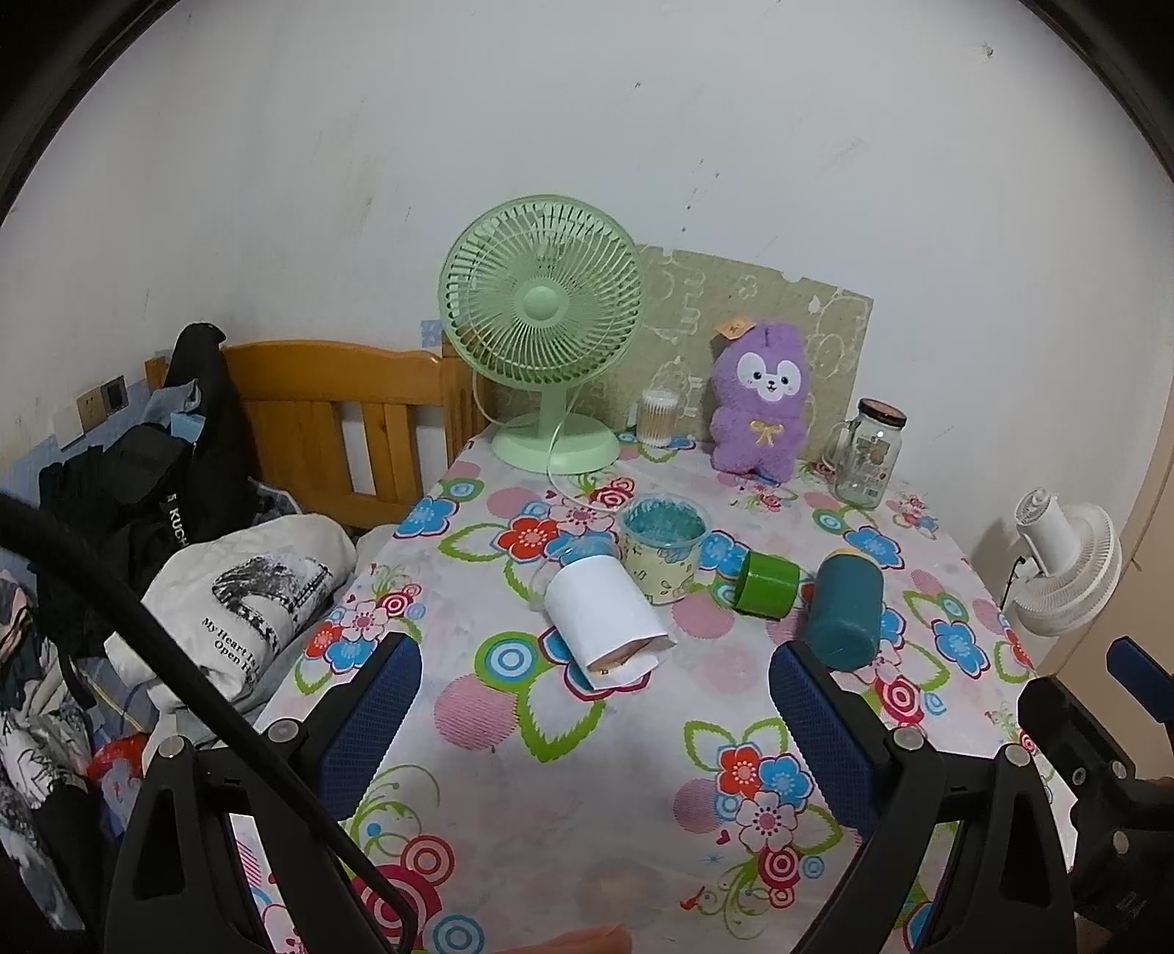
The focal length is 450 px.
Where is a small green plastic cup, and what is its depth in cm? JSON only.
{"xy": [768, 581], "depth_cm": 34.6}
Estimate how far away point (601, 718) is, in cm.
28.0
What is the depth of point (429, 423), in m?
0.721
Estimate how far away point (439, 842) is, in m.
0.192
